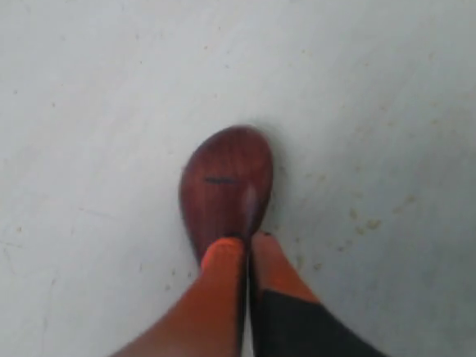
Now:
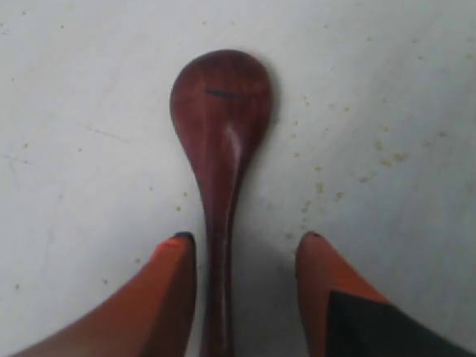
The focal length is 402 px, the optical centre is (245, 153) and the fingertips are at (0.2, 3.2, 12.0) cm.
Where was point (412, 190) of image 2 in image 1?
[386, 257]
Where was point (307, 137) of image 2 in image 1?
[288, 207]
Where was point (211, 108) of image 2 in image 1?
[209, 195]
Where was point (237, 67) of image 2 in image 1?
[233, 150]
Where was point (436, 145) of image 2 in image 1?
[405, 211]
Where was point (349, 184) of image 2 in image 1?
[328, 253]
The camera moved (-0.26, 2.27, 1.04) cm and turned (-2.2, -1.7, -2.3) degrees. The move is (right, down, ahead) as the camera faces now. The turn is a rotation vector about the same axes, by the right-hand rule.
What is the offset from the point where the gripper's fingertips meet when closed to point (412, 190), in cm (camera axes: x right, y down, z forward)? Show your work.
Same point in image 1: (386, 257)
Lens distortion: small
Without the rotation = (386, 257) rotated by (2.2, 1.7, 2.3) degrees = (394, 248)
Shift in y = 248 − 190 = 58 px
Pixels from centre = 248 − 153 = 95 px
Depth = (focal length × move down − pixels from centre × move ahead) ÷ shift = (402 × 2.27 − 95 × 1.04) ÷ 58 = (912.54 − 98.8) ÷ 58 = 813.74 ÷ 58 = 14.0 cm
Right of the camera = (x − centre x) × depth ÷ focal length = (412 − 245) × 14.0 ÷ 402 = 5.8 cm
Down from the camera = (y − centre y) × depth ÷ focal length = (190 − 153) × 14.0 ÷ 402 = 1.3 cm
From the fingertips = (right, down, depth) − fingertips = (5.8, 1.3, 14.0) − (0.2, 3.2, 12.0) = (5.6, -1.9, 2.0) cm
Would closing now pinch that exact spot? no
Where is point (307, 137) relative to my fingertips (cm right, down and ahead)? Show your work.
Same point in image 1: (288, 207)
Lens distortion: small
Without the rotation = (288, 207) rotated by (2.2, 1.7, 2.3) degrees = (298, 193)
Shift in y = 193 − 137 = 56 px
Pixels from centre = 193 − 153 = 40 px
Depth = (focal length × move down − pixels from centre × move ahead) ÷ shift = (402 × 2.27 − 40 × 1.04) ÷ 56 = (912.54 − 41.6) ÷ 56 = 870.94 ÷ 56 = 15.6 cm
Right of the camera = (x − centre x) × depth ÷ focal length = (307 − 245) × 15.6 ÷ 402 = 2.4 cm
Down from the camera = (y − centre y) × depth ÷ focal length = (137 − 153) × 15.6 ÷ 402 = -0.6 cm
From the fingertips = (right, down, depth) − fingertips = (2.4, -0.6, 15.6) − (0.2, 3.2, 12.0) = (2.2, -3.8, 3.6) cm
Would closing now pinch that exact spot? no
